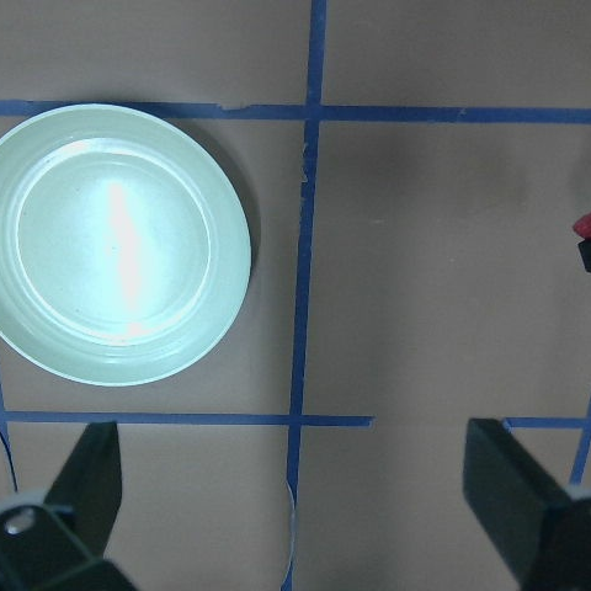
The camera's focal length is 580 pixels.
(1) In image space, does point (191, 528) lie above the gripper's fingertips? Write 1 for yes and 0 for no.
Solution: 0
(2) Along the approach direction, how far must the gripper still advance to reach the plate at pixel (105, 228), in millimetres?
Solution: 252
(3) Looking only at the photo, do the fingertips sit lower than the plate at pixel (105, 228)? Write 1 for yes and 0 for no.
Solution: 1
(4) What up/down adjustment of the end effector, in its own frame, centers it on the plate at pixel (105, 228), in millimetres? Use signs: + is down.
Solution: -33
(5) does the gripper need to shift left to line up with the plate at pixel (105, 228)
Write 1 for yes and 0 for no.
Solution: 1
